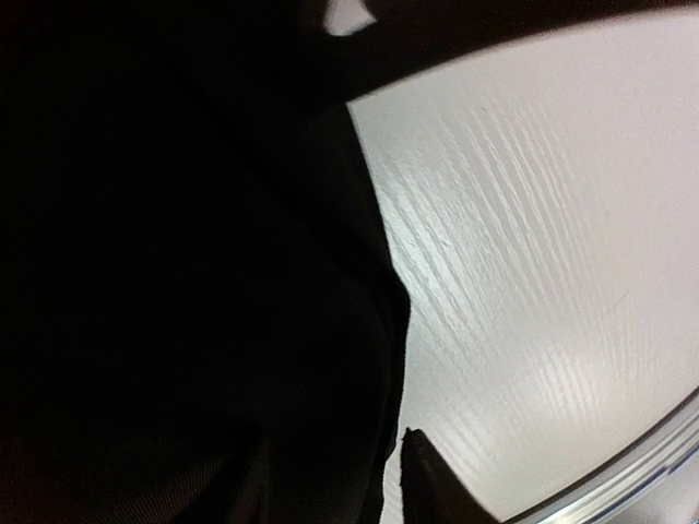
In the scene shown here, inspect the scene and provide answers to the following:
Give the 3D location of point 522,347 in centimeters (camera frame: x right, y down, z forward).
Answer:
(7.8, 4.0, 14.3)

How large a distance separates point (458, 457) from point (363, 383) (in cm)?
8.8

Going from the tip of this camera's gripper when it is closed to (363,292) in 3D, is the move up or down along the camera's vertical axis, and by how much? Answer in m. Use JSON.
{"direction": "up", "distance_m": 0.040}

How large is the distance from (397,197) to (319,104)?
0.038 m

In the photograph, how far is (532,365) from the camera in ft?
0.483

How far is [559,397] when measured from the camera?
0.158 meters

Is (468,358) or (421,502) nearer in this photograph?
(421,502)

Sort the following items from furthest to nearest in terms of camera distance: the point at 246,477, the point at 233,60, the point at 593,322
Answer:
the point at 593,322
the point at 233,60
the point at 246,477

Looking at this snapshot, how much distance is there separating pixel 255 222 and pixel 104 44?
0.249ft

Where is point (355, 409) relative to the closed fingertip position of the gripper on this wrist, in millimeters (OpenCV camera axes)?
(5, 4, 33)

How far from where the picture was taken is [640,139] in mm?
114

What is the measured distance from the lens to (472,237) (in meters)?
0.124

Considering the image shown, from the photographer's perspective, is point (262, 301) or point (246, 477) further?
point (262, 301)

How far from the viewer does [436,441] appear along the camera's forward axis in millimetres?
159

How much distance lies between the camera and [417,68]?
104mm

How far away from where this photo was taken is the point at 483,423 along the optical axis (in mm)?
158

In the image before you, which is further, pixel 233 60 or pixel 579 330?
pixel 579 330

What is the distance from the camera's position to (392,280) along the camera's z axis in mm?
125

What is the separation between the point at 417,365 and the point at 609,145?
11.7cm

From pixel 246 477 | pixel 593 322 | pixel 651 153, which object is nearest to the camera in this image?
pixel 246 477

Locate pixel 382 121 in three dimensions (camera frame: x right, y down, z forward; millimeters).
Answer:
(13, -41, 109)

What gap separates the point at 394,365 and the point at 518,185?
0.081 m

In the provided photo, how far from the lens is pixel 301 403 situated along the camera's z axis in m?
0.119

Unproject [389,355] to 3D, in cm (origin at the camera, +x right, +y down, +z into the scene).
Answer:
(1.8, 3.6, 13.1)

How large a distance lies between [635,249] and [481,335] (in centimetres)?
8.5

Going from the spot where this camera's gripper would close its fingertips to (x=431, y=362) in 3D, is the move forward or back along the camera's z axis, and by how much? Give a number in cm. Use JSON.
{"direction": "forward", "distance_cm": 4.8}

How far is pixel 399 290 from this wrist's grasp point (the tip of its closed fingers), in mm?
56
